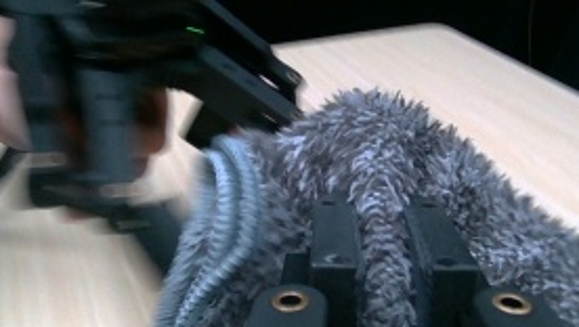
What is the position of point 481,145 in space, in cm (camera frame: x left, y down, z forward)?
(-18.1, -1.7, 41.8)

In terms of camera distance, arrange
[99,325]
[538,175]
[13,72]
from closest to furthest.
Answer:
1. [13,72]
2. [99,325]
3. [538,175]

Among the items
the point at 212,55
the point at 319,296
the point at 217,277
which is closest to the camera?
the point at 319,296

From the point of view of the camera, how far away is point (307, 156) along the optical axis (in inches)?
4.12

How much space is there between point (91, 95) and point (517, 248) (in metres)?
0.133

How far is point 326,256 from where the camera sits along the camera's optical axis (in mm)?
74

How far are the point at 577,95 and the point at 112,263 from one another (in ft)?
1.729

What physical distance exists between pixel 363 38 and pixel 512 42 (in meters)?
1.114

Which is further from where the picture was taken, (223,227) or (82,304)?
(82,304)

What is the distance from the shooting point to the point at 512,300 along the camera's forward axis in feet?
0.216

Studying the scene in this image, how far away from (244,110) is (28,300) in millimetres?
184

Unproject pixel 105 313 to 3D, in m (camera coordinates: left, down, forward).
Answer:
(0.104, 0.085, 0.262)

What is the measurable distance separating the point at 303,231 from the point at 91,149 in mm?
87

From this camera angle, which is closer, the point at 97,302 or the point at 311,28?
the point at 97,302

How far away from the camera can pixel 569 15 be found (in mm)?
1435

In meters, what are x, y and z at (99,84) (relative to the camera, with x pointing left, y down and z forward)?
(0.061, -0.025, 0.155)

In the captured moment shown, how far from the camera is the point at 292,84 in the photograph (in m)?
0.199

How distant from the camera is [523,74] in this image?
561 millimetres

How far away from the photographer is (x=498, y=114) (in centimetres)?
47.2

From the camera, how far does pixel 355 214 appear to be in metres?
0.089

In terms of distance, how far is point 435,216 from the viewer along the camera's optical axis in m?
0.087

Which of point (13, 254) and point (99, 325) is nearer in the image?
point (99, 325)
